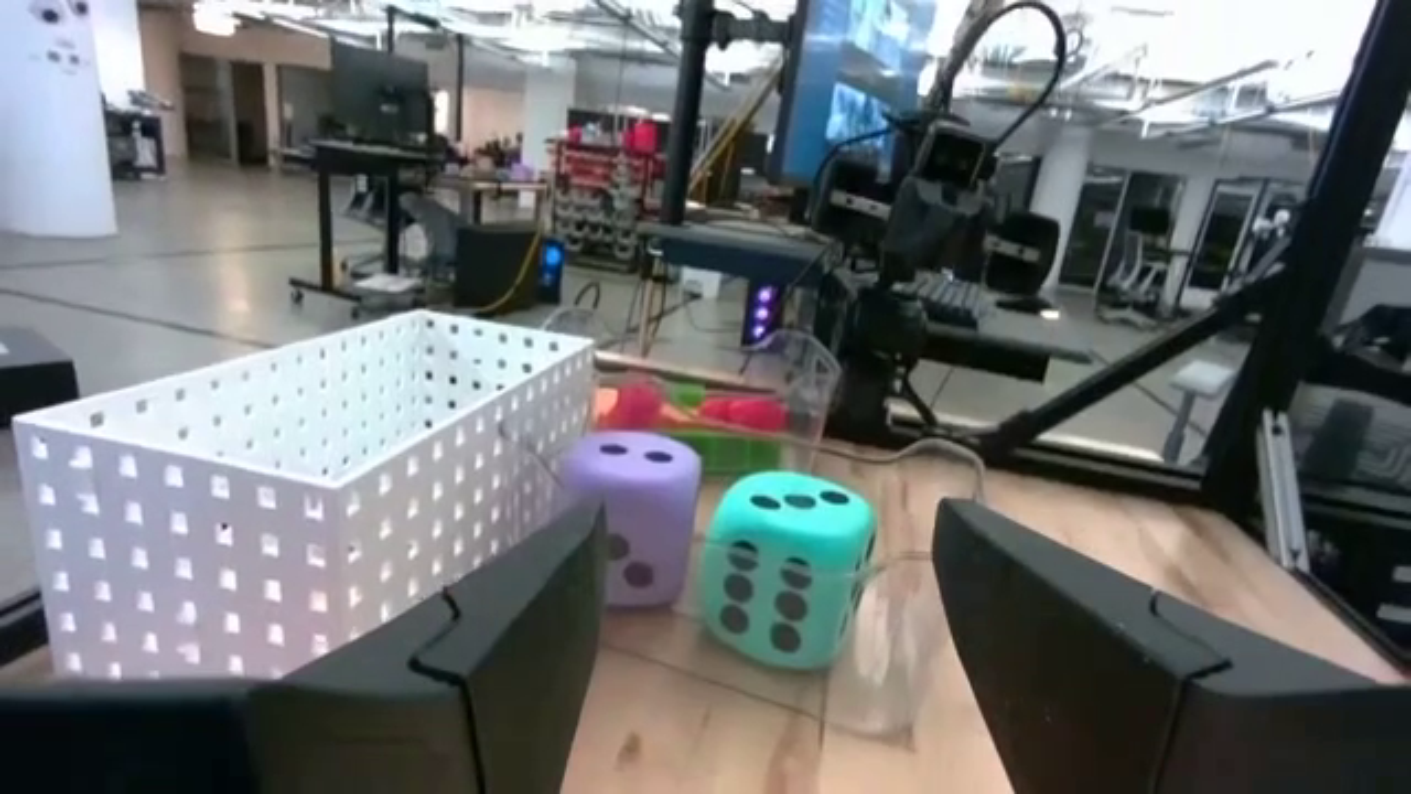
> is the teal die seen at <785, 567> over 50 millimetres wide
yes
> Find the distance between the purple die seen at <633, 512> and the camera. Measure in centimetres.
40 centimetres
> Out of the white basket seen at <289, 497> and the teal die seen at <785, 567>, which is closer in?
the white basket
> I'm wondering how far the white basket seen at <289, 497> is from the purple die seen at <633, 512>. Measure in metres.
0.18 metres
